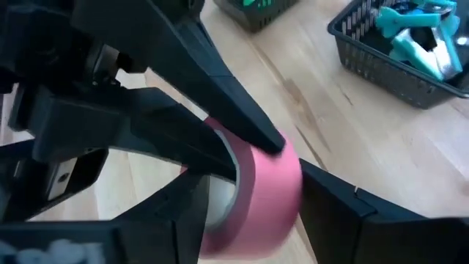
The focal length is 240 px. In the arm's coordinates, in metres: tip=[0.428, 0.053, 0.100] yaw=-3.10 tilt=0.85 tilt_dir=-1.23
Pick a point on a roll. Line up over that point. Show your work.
Roll: at (267, 191)
Going straight down, the gripper lands at: (256, 172)
Gap right in the picture: about 0.008 m
Gap up in the picture: about -0.013 m
Picture right, in the arm's axes = (cos(yaw), sin(yaw)) = (cos(-3.10), sin(-3.10)) = (-0.999, -0.042)
Picture up, in the arm's axes = (-sin(yaw), cos(yaw)) = (0.042, -0.999)
Move = gap right * picture right + gap up * picture up = 0.008 * (-0.999, -0.042) + (-0.013) * (0.042, -0.999) = (-0.009, 0.013) m
Target = tip + move = (0.428, 0.053) + (-0.009, 0.013) = (0.419, 0.066) m
Length of the move = sqrt((-0.009)^2 + 0.013^2) = 0.016 m
Lined up to begin with (within 0.02 m)? 0.016 < 0.02, so yes
